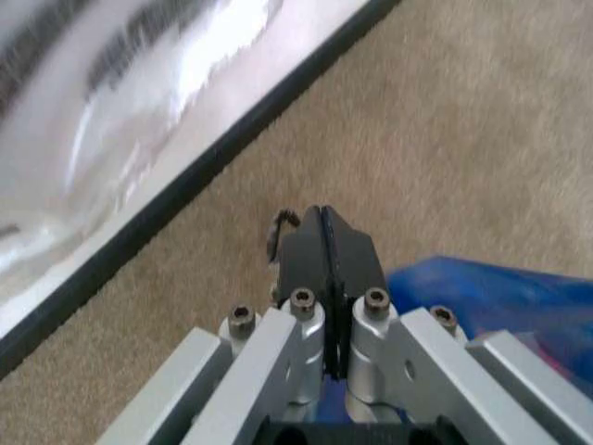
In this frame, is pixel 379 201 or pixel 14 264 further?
pixel 379 201

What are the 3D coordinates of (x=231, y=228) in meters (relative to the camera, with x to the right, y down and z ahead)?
(-0.086, 0.005, 0.409)

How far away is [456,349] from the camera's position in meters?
0.070

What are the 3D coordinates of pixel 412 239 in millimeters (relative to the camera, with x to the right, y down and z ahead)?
(167, 17, 425)

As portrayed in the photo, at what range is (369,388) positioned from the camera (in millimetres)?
96

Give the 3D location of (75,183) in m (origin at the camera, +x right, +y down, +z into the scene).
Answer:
(-0.121, -0.017, 0.164)

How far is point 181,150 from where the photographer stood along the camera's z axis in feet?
1.115

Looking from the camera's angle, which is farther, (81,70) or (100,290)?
(100,290)

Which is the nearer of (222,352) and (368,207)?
(222,352)

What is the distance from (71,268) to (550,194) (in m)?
0.648

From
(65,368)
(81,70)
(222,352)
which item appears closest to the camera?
(222,352)

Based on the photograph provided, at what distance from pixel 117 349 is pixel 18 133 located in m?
0.296

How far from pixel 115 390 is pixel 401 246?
0.394 metres

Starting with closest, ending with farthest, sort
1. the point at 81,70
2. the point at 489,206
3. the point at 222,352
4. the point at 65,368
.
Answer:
the point at 222,352
the point at 81,70
the point at 65,368
the point at 489,206

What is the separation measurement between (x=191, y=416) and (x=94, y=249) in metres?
0.340

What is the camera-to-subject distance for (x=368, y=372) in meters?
0.094

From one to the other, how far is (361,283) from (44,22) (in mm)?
154

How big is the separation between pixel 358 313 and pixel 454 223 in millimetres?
402

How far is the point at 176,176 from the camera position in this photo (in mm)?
363

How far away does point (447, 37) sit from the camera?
49.3 cm

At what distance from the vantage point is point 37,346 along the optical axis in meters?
0.363

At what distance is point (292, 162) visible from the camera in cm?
43.3

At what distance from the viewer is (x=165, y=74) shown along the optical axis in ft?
0.641
